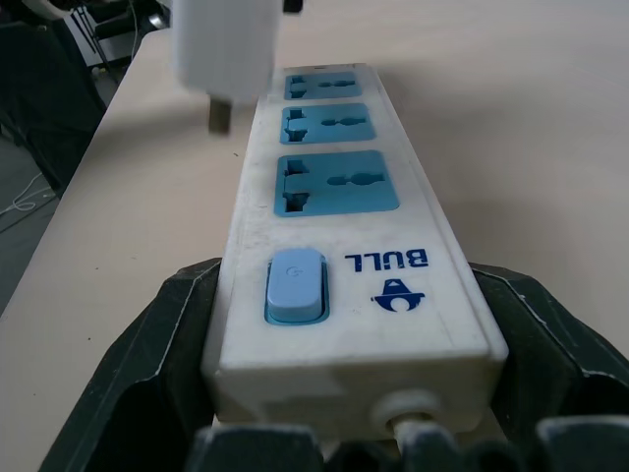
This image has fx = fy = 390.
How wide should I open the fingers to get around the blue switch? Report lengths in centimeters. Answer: 1.0
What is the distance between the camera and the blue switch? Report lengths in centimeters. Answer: 7.1
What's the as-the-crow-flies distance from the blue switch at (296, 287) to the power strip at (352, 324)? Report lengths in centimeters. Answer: 1.2
